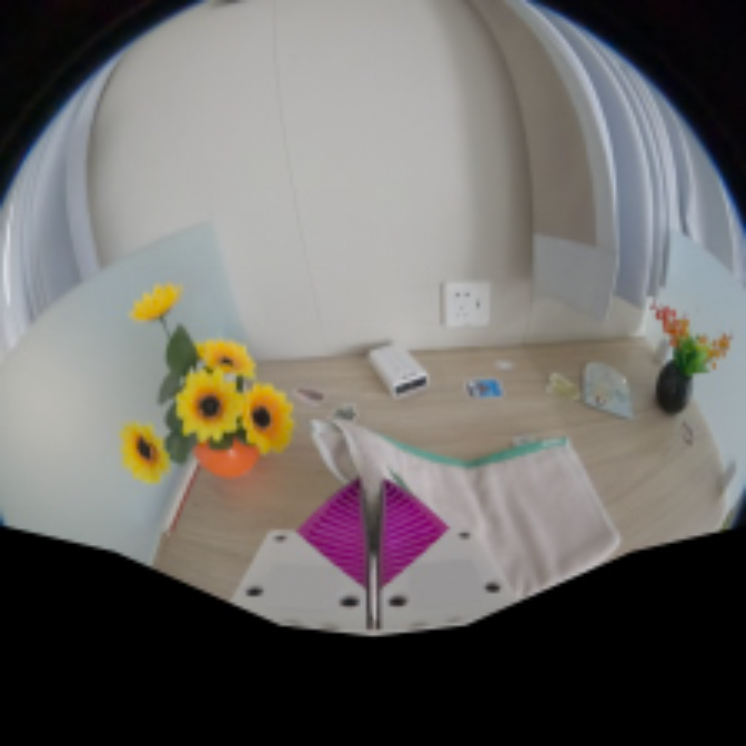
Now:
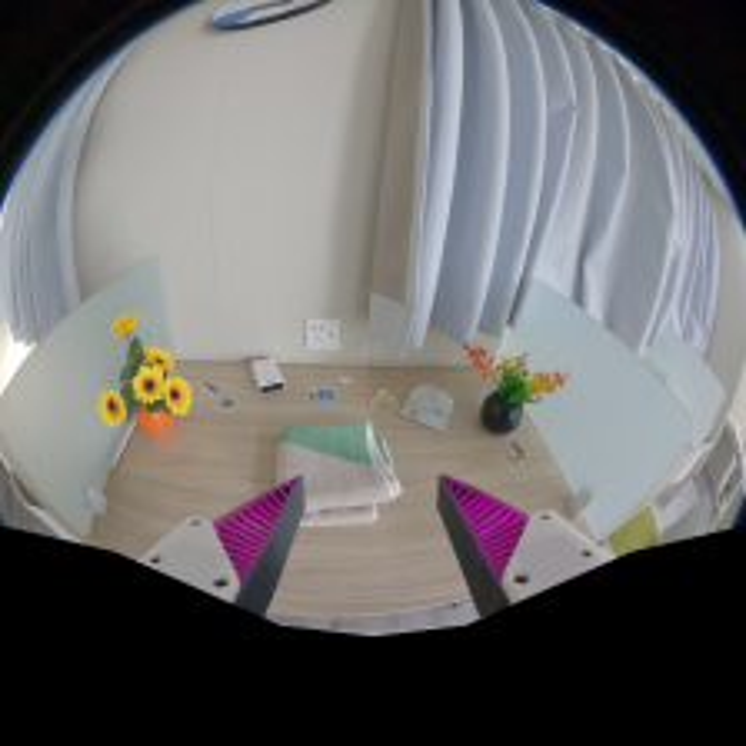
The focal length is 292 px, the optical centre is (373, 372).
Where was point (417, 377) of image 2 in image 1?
[581, 354]
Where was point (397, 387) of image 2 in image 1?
[569, 368]
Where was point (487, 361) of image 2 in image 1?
[674, 323]
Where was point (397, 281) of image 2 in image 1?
[582, 217]
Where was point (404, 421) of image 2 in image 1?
[593, 412]
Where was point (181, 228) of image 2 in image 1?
[241, 176]
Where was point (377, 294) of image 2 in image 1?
[553, 239]
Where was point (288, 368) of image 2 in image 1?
[423, 355]
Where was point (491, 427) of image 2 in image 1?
[666, 408]
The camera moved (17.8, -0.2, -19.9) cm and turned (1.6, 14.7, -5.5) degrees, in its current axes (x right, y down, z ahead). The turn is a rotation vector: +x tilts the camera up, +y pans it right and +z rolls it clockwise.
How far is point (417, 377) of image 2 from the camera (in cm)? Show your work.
Match in image 1: (581, 354)
Lens distortion: too large to triangulate
Depth ≈ 79.5 cm
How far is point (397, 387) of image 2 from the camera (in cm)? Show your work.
Match in image 1: (569, 368)
Lens distortion: too large to triangulate
Depth ≈ 74.9 cm
